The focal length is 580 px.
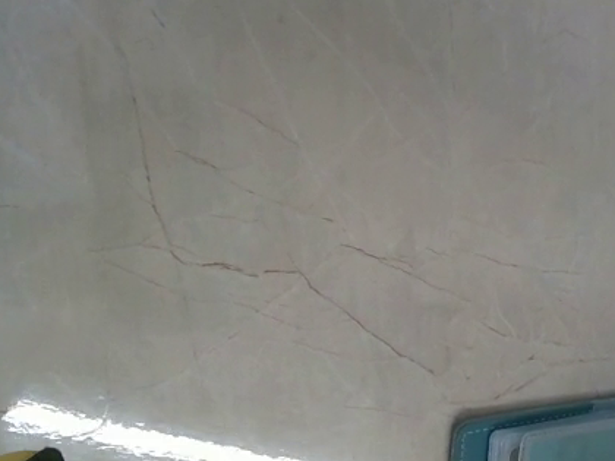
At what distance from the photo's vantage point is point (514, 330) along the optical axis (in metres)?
0.193

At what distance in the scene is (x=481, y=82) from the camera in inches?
6.88

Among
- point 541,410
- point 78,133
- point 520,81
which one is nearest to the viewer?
point 78,133

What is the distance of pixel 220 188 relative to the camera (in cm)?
15.9

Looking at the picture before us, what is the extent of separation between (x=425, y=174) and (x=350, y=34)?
0.151 feet

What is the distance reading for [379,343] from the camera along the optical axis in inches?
7.06

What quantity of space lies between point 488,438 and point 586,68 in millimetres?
128

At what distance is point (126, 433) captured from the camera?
16.3 centimetres

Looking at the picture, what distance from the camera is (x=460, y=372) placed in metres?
0.189

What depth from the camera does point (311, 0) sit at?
15.8 cm

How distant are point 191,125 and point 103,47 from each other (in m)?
0.027

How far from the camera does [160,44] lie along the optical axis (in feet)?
0.492

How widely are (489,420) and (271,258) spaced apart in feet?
0.315

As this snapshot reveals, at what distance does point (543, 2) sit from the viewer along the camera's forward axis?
176mm

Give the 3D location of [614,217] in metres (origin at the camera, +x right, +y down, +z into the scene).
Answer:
(0.108, -0.005, 0.196)

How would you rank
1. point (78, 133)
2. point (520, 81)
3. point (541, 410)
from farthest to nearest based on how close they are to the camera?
1. point (541, 410)
2. point (520, 81)
3. point (78, 133)

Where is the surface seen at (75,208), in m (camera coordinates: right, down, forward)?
(-0.059, -0.005, 0.150)

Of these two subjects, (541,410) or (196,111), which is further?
(541,410)

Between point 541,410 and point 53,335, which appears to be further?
point 541,410

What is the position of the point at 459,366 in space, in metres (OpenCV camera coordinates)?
(0.051, 0.046, 0.189)

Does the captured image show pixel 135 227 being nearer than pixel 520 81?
Yes

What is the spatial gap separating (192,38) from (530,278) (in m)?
0.130
